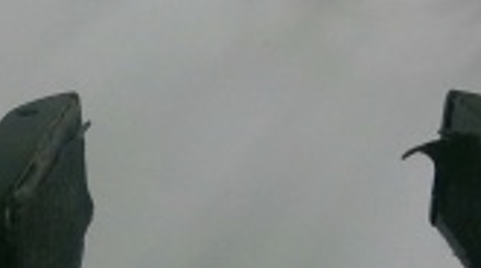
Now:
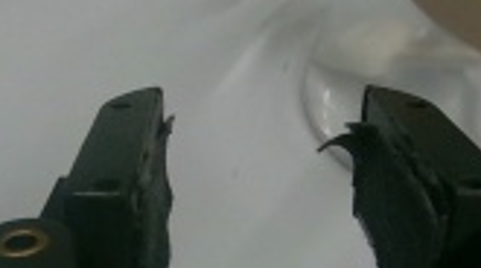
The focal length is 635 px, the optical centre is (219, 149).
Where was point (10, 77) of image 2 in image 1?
out of view
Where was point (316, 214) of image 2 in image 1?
[343, 79]
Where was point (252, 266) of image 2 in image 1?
[279, 119]
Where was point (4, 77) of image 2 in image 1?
out of view
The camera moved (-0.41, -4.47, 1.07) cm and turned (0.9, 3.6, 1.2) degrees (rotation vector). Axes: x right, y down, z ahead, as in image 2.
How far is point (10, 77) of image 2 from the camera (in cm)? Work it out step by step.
In image 1: out of view, so can't triangulate
Depth ≈ 22.1 cm
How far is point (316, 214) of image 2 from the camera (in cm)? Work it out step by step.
In image 1: (343, 79)
Lens distortion: small
Corrected for the turn = (343, 79) rotated by (-0.9, -3.6, -1.2) degrees = (300, 88)
Disparity in y = 88 − 214 = -126 px
Pixels from centre = 88 − 149 = -61 px
Depth = (focal length × move down − pixels from centre × move ahead) / disparity = (635 × (-4.47) − (-61) × 1.07) / (-126) = (-2838.45 − (-65.27)) / (-126) = -2773.18 / (-126) = 22.0 cm
